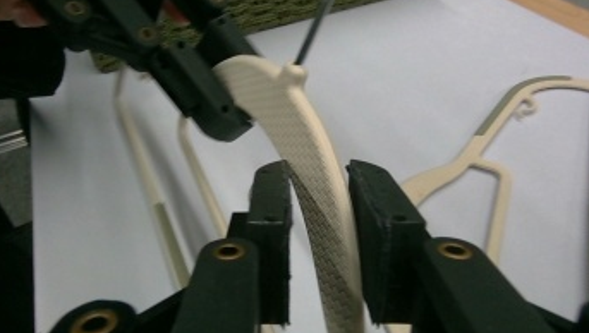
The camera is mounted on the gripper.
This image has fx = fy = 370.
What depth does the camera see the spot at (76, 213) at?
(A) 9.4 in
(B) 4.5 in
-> (A) 9.4 in
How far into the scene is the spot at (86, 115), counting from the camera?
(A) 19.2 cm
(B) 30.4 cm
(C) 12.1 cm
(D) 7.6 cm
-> (B) 30.4 cm
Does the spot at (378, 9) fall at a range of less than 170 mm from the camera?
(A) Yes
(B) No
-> (B) No
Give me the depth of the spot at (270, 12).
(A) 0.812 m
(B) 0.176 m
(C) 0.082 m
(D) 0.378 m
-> (D) 0.378 m
